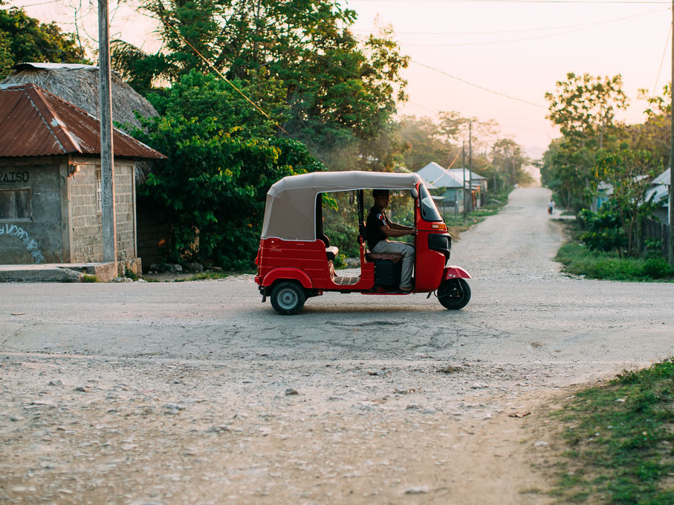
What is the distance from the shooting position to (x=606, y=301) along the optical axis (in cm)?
1163

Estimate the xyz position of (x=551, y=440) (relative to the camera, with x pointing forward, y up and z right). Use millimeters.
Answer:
(5294, -1346, 1529)

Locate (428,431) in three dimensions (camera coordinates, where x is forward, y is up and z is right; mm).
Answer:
(5598, -1343, 686)

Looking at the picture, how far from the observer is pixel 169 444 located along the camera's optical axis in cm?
547

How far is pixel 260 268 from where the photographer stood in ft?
34.9

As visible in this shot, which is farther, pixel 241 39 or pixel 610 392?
pixel 241 39

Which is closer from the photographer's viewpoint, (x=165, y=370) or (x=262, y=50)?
(x=165, y=370)

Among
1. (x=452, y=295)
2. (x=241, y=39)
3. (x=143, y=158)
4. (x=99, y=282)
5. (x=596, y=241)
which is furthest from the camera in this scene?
(x=241, y=39)

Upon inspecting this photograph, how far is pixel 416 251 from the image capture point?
399 inches

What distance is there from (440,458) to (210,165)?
1800 cm

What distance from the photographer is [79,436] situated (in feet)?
18.7

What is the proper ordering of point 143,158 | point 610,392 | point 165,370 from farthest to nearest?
1. point 143,158
2. point 165,370
3. point 610,392

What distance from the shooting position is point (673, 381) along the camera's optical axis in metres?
6.23

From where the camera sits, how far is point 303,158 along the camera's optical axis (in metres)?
25.1

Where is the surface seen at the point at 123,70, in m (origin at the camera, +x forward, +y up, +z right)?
(34.00, 8.17, -9.56)

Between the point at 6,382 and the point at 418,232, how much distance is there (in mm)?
5330

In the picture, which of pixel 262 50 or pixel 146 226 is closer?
pixel 146 226

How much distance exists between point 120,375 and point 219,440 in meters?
2.42

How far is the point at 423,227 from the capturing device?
10165 mm

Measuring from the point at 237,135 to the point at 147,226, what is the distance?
4.02m

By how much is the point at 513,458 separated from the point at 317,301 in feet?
23.4

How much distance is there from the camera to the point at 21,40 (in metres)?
35.7

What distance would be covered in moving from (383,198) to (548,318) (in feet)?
9.08
